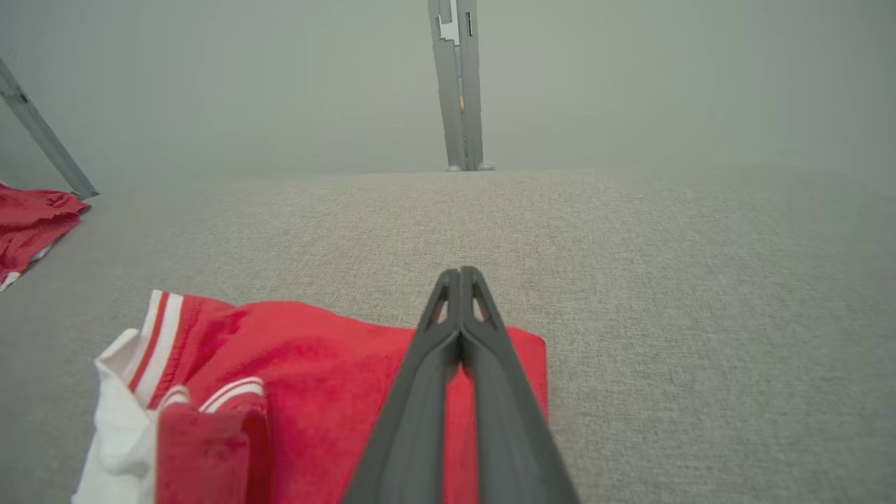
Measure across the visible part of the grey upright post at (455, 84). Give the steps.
Physical size ~ 7.7 cm
Opposite edges: (438, 87), (480, 82)
Size in the image = sqrt((480 - 438)**2 + (87 - 82)**2) = 42 px
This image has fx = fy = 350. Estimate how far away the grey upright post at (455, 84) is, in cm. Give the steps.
Depth = focal length * physical size / size in the image = 350 * 7.7 / 42 = 64.2 cm
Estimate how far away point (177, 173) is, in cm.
83.4
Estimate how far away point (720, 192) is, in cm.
31.3
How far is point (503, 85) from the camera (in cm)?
62.0
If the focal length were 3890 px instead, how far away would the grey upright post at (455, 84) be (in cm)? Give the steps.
Depth = focal length * physical size / size in the image = 3890 * 7.7 / 42 = 713.2 cm
